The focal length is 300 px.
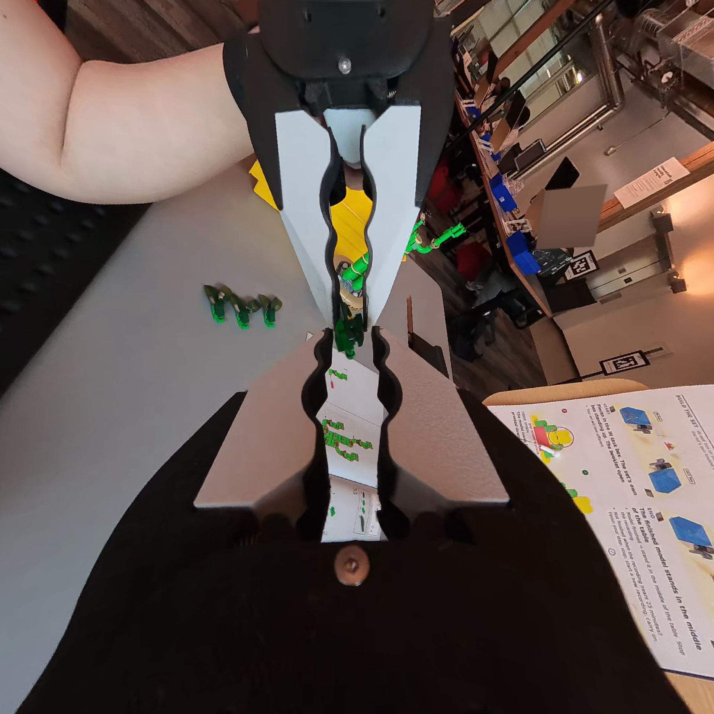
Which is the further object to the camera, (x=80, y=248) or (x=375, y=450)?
(x=375, y=450)

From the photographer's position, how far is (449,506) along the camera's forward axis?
63mm

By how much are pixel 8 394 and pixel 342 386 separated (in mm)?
347

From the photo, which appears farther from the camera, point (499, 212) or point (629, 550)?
point (499, 212)

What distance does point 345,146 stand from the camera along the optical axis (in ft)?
0.536

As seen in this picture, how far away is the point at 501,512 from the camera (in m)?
0.062

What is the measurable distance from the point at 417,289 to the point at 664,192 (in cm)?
335.3

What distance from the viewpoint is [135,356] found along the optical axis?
294 millimetres

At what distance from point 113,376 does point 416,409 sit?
0.306m

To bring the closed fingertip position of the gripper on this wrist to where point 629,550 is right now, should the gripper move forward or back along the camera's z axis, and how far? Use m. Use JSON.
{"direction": "forward", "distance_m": 0.182}

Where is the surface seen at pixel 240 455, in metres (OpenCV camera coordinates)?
(-0.029, 0.024, 0.074)

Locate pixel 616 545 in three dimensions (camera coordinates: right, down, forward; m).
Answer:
(0.296, 0.215, 0.342)

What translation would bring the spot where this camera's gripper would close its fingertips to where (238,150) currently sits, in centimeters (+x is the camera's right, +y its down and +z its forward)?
(-10.5, -17.4, 11.8)

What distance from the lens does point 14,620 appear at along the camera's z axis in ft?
0.631

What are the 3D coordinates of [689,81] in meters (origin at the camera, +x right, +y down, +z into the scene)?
(4.695, -3.892, 4.228)

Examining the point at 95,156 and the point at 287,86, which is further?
the point at 95,156

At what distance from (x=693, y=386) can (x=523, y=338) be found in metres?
4.607

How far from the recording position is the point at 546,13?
4552 mm

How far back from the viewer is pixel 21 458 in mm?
219

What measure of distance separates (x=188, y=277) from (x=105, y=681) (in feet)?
1.289

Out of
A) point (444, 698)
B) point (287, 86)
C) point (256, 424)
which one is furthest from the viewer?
point (287, 86)

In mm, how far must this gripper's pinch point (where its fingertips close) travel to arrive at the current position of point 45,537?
269

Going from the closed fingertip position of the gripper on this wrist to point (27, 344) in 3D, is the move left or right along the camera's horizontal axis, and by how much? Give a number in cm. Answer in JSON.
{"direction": "left", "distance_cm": 25.4}

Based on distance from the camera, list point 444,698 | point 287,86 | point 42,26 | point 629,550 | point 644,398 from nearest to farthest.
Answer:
point 444,698
point 287,86
point 42,26
point 629,550
point 644,398

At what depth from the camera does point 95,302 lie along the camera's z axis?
0.943 ft

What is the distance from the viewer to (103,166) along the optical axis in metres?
0.249

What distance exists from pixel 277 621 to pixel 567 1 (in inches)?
300.44
